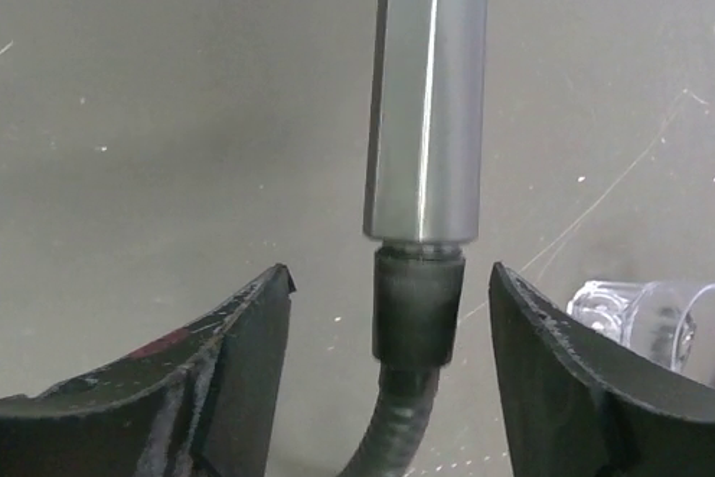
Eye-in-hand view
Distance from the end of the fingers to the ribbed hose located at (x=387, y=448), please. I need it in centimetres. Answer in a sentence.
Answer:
Measured from the fingertips, the ribbed hose located at (x=387, y=448) is 4.2 centimeters away.
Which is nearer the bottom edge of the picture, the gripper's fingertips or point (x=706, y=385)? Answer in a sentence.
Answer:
Point (x=706, y=385) is nearer the bottom of the picture than the gripper's fingertips.
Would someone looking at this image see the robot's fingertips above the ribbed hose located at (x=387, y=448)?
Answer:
Yes.
